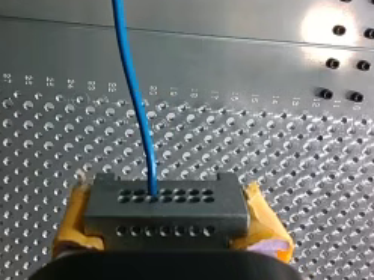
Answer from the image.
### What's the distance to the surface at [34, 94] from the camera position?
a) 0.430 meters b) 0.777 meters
a

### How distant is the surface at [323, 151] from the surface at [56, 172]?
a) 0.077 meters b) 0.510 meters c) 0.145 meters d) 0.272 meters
d

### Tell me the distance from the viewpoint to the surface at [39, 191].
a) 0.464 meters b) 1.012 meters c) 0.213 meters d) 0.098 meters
a

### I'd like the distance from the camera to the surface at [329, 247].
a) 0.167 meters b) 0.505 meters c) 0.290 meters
b

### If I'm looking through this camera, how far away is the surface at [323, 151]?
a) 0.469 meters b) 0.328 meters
a

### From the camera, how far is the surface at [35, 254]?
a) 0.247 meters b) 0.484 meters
b

